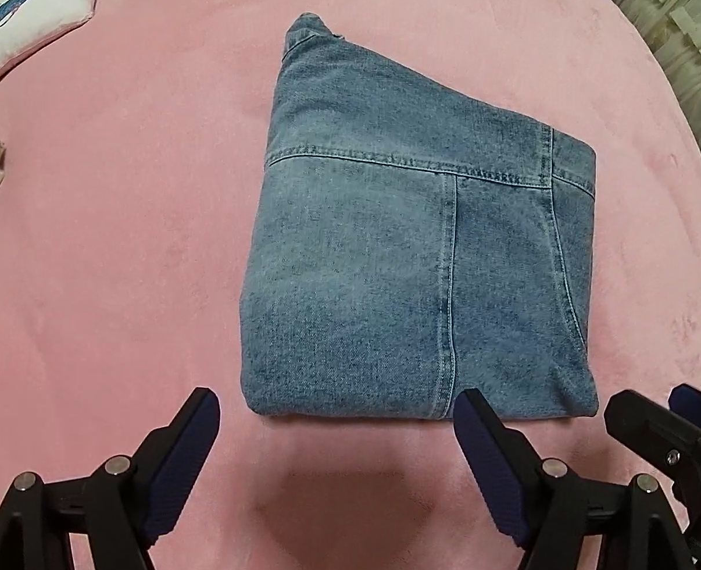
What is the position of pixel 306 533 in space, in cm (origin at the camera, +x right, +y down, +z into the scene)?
(-3.2, 19.2, 22.9)

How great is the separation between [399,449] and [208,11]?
59.2cm

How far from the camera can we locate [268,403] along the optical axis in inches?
8.72

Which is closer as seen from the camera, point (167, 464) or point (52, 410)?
point (167, 464)

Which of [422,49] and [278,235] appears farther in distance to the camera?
[422,49]

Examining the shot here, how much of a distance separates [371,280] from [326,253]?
36mm

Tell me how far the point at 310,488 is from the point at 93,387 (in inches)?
8.38

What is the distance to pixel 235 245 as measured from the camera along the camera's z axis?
284mm

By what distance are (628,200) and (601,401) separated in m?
0.209

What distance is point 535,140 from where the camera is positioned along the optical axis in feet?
0.869

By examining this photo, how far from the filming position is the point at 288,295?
234 millimetres

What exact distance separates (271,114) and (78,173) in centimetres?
24.2

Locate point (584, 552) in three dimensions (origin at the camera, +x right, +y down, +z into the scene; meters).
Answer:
(0.225, 0.245, 0.208)

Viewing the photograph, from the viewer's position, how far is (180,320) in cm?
26.9

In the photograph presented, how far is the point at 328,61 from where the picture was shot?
11.09 inches

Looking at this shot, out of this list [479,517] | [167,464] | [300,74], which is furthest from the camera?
[300,74]

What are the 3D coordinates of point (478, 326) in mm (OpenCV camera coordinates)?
(96, 30, 254)

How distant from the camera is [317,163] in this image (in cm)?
25.8

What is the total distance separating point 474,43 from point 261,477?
50.2 centimetres

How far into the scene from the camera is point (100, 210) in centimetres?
29.7

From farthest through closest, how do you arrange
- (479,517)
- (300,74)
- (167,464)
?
(300,74), (479,517), (167,464)

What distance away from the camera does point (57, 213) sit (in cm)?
29.9

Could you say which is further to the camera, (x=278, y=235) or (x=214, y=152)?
(x=214, y=152)
